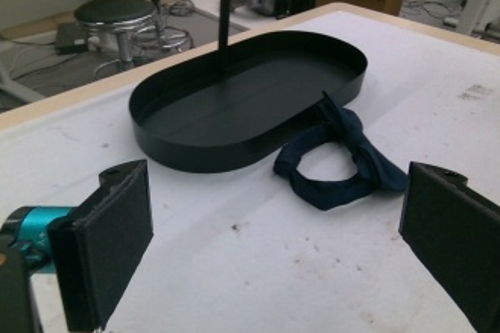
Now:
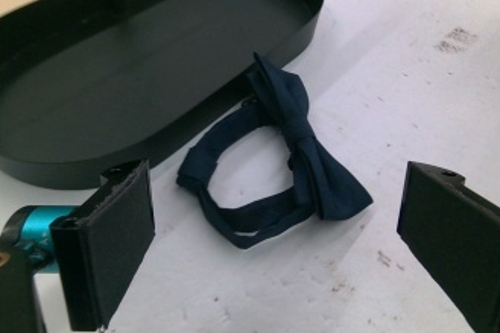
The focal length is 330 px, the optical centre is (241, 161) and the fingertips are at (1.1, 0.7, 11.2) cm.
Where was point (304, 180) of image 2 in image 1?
[366, 167]
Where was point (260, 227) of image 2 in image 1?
[335, 197]
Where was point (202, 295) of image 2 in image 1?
[297, 236]
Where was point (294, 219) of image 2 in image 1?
[359, 193]
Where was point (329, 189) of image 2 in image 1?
[385, 174]
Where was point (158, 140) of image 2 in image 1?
[256, 146]
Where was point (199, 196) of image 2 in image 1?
[291, 177]
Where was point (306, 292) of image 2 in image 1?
[371, 239]
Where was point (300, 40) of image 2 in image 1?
[352, 88]
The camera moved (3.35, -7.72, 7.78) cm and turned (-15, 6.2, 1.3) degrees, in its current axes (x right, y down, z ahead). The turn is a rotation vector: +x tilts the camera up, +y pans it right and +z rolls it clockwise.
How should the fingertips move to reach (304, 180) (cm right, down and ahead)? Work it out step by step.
In image 1: (366, 167)
Lens distortion: small
Corrected for the turn = (366, 167) rotated by (15, -6.2, -1.3) degrees = (329, 78)
Shift in y = 78 − 180 = -102 px
Pixels from centre = 78 − 161 = -83 px
Depth = (focal length × move down − pixels from centre × move ahead) / shift = (330 × (-7.72) − (-83) × 7.78) / (-102) = (-2547.6 − (-645.74)) / (-102) = -1901.86 / (-102) = 18.6 cm
Right of the camera = (x − centre x) × depth / focal length = (304 − 241) × 18.6 / 330 = 3.6 cm
Down from the camera = (y − centre y) × depth / focal length = (180 − 161) × 18.6 / 330 = 1.1 cm
Offset = (right, down, depth) − fingertips = (3.6, 1.1, 18.6) − (1.1, 0.7, 11.2) = (2.5, 0.4, 7.4) cm
If I closed now, would that point be between the fingertips? no
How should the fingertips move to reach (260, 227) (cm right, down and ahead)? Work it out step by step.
In image 1: (335, 197)
Lens distortion: small
Corrected for the turn = (335, 197) rotated by (15, -6.2, -1.3) degrees = (298, 108)
Shift in y = 108 − 227 = -119 px
Pixels from centre = 108 − 161 = -53 px
Depth = (focal length × move down − pixels from centre × move ahead) / shift = (330 × (-7.72) − (-53) × 7.78) / (-119) = (-2547.6 − (-412.34)) / (-119) = -2135.26 / (-119) = 17.9 cm
Right of the camera = (x − centre x) × depth / focal length = (260 − 241) × 17.9 / 330 = 1.0 cm
Down from the camera = (y − centre y) × depth / focal length = (227 − 161) × 17.9 / 330 = 3.6 cm
Offset = (right, down, depth) − fingertips = (1.0, 3.6, 17.9) − (1.1, 0.7, 11.2) = (-0.1, 2.9, 6.7) cm
If I closed now, would that point be between the fingertips? no
